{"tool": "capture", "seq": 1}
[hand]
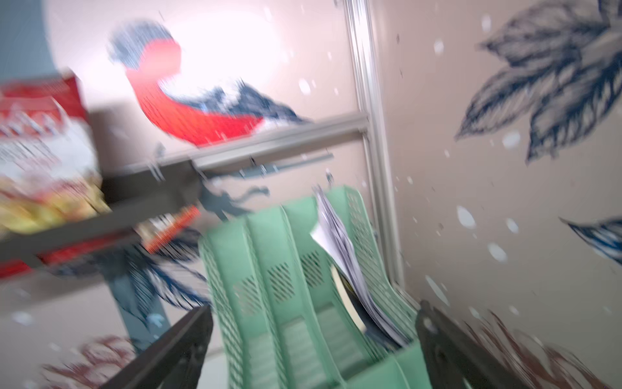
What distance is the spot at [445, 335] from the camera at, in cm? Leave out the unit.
7.3
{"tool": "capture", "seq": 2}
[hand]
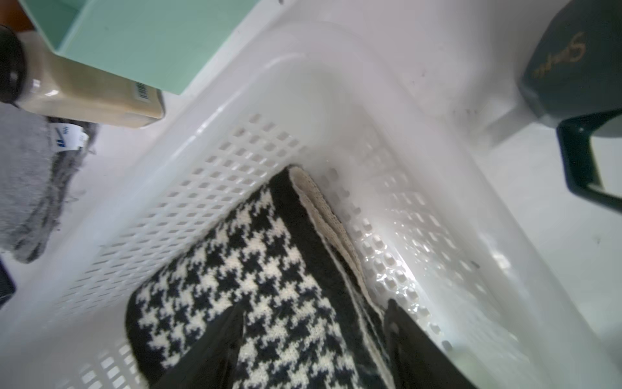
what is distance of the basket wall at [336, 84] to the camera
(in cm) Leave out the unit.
8.6
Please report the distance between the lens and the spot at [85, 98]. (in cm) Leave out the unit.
15.9
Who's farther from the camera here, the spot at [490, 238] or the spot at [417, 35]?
spot at [417, 35]
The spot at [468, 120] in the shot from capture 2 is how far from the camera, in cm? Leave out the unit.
16.0
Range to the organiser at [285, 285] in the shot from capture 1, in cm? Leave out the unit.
52.1
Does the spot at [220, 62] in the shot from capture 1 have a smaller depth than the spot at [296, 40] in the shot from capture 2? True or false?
false
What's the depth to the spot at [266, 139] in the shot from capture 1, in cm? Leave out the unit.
46.4
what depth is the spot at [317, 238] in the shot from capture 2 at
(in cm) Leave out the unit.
13.5
